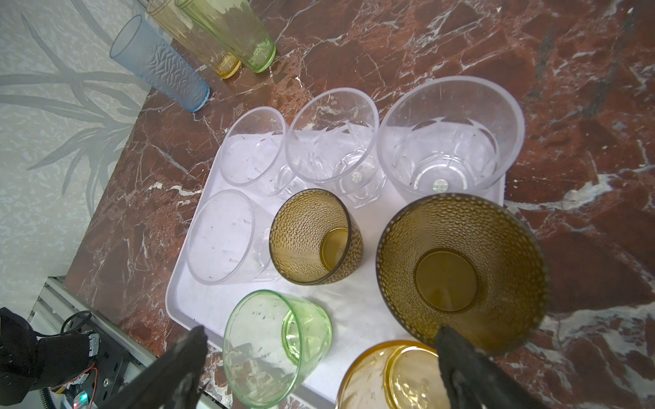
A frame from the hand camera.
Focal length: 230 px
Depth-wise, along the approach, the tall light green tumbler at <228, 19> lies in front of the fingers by 356mm.
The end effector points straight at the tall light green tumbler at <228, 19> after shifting 127mm left and 165mm up.
